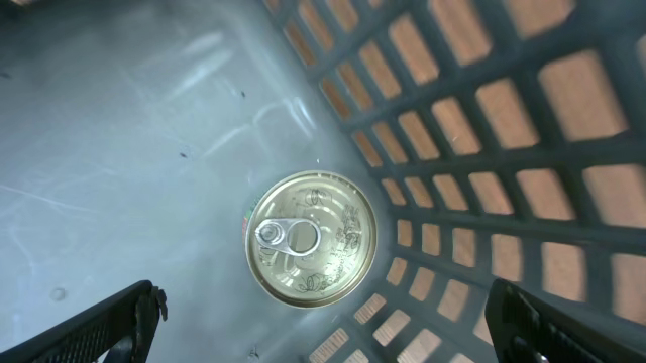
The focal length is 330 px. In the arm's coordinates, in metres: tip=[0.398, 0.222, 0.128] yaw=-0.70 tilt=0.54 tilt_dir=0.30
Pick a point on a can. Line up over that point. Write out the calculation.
Can: at (310, 223)
Going straight down, the gripper lands at: (264, 235)
Offset right in the picture ≈ 0.028 m
Offset up in the picture ≈ 0.007 m
Picture right, in the arm's axes = (cos(yaw), sin(yaw)) = (cos(-0.70), sin(-0.70)) = (0.765, -0.644)
Picture up, in the arm's axes = (-sin(yaw), cos(yaw)) = (0.644, 0.765)
Move = offset right · picture right + offset up · picture up = 0.028 · (0.765, -0.644) + 0.007 · (0.644, 0.765) = (0.026, -0.013) m
Target = tip + move = (0.398, 0.222) + (0.026, -0.013) = (0.424, 0.209) m
Length of the move = √(0.026² + (-0.013)²) = 0.029 m
Lined up to begin with (within 0.02 m)? 0.029 ≥ 0.02, so no
